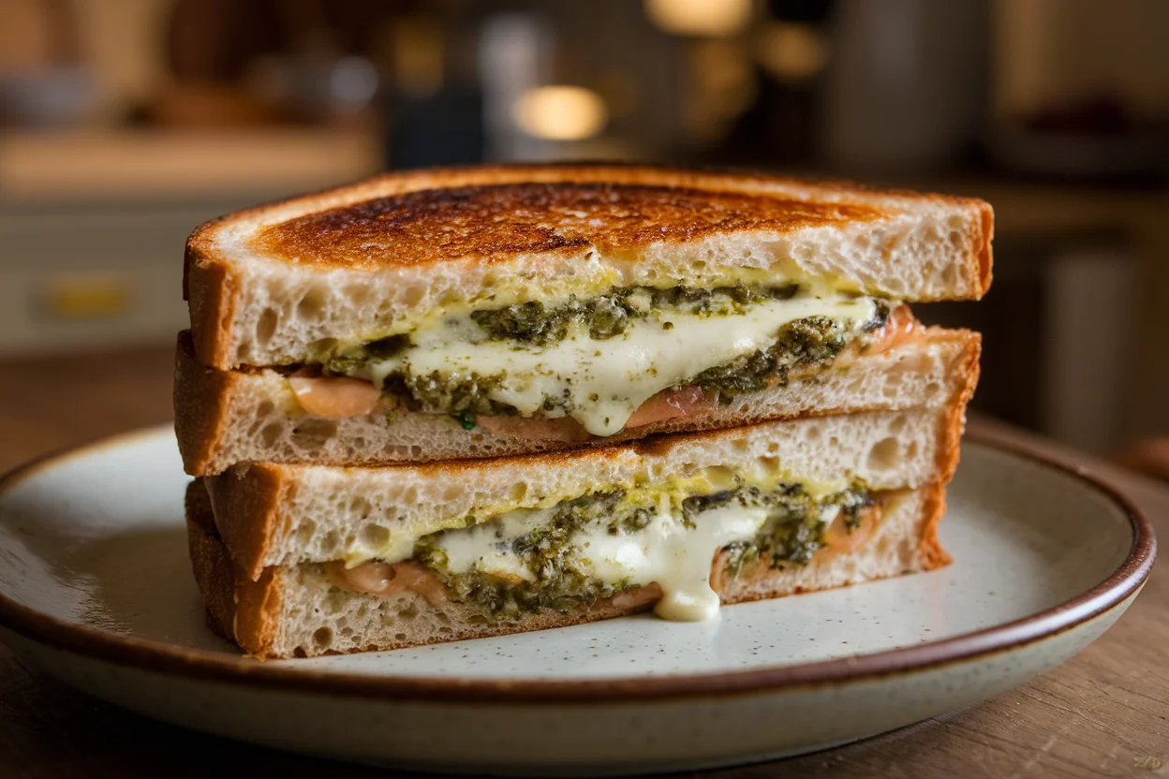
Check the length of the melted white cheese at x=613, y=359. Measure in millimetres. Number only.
78

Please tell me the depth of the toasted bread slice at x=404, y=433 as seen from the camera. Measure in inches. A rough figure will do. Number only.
12

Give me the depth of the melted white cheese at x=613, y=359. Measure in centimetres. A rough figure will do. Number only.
30

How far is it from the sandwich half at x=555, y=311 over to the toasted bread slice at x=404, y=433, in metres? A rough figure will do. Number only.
0.03

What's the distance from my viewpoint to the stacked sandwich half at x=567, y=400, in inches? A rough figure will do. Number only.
12

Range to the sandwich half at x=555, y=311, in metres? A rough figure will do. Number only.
0.30

